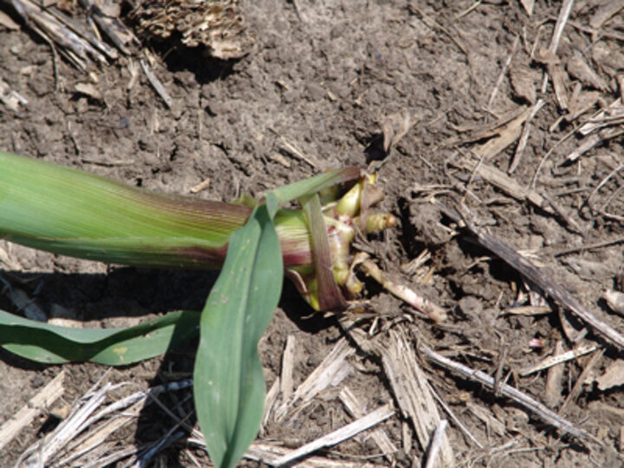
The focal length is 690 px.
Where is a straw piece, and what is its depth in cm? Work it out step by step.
Position in the image: (509, 393)
Edge pixels: (419, 347), (599, 442)
Span in pixels = √((599 − 419)² + (442 − 347)²) = 204 px
Physical span ≈ 8.3 cm
Distance from the camera = focal length × physical span / span in pixels = 690 × 8.3 / 204 = 28.1 cm
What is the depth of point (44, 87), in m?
0.305
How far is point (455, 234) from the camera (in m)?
0.286
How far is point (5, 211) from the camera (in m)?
0.239
